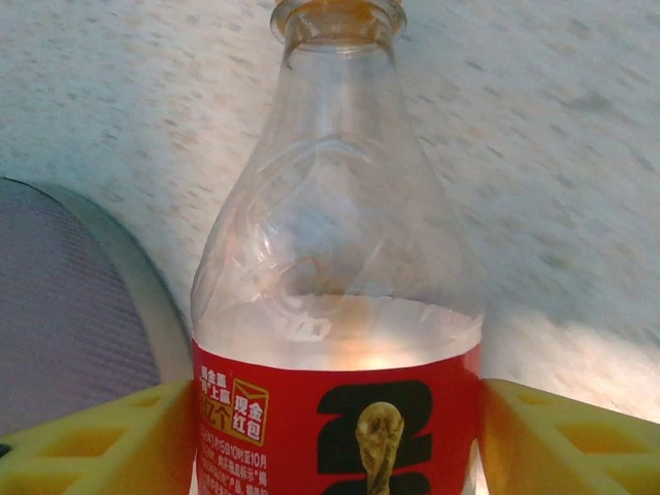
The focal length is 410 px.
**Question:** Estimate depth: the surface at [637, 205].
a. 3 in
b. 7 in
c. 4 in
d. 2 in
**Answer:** c.

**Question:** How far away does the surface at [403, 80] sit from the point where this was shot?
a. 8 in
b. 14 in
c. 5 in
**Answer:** c.

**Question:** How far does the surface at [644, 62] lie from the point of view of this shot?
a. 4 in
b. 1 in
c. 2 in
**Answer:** a.

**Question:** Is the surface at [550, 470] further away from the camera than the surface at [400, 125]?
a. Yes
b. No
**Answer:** b.

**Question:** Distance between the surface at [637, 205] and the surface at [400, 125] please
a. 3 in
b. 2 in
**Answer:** a.

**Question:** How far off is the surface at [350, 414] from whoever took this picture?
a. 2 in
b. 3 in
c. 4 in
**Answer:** b.

